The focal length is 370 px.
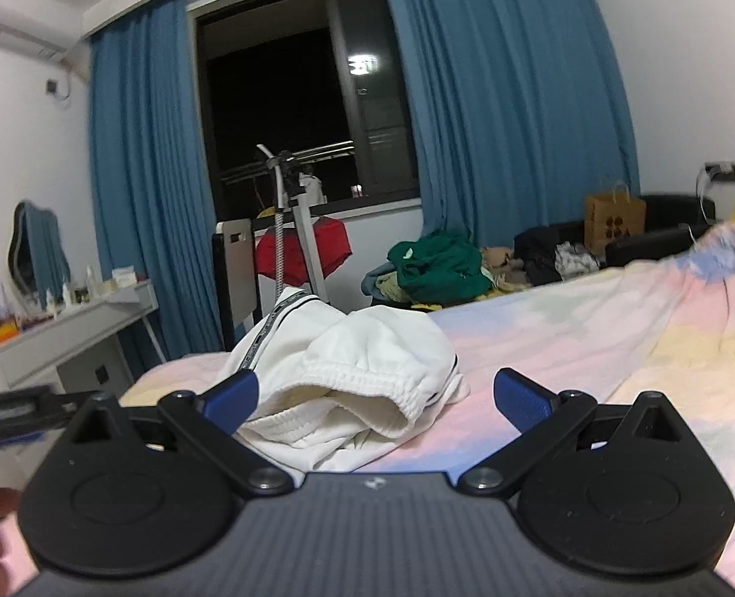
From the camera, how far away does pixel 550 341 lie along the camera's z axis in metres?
0.549

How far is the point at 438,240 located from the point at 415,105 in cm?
66.0

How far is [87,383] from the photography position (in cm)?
156.9

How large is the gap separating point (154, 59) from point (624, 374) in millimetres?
2478

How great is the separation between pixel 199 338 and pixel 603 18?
3.068 m

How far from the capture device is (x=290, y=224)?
136.5cm

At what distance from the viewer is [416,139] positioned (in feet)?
5.328

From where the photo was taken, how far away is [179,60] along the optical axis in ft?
5.225

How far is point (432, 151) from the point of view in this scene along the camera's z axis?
1607 mm

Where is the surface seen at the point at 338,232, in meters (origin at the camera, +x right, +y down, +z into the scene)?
(-0.119, -0.267, 1.479)

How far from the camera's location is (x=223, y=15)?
1.698 m

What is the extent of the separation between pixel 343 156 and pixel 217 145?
0.828 metres

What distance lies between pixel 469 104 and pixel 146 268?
190.3 cm

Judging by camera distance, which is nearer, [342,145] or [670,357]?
[670,357]

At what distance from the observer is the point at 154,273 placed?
1779mm

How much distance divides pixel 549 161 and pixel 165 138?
2.052m

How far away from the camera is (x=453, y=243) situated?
152.1 centimetres

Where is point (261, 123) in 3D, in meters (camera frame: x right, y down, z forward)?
(-0.648, -1.057, 1.995)

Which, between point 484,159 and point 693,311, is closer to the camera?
point 693,311

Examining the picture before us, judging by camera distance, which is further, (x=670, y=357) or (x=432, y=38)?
(x=432, y=38)

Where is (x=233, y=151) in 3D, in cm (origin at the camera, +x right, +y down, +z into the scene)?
(-84.1, -91.1, 206.6)
